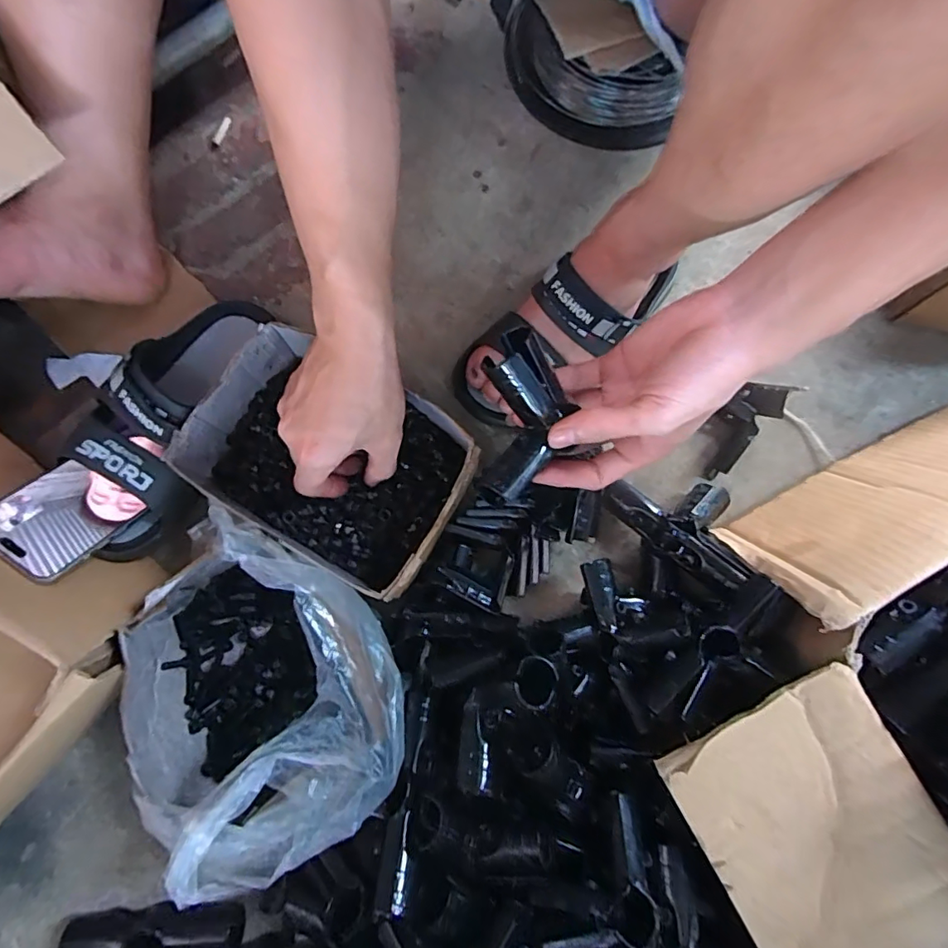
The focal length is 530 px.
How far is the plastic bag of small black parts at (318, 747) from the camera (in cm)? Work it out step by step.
Edge pixels: (212, 503), (212, 901)
Real size: about 29.9 cm
Size in pixels = 901 - 503 = 398 px
Depth = focal length * real size / size in pixels = 530 * 29.9 / 398 = 39.8 cm
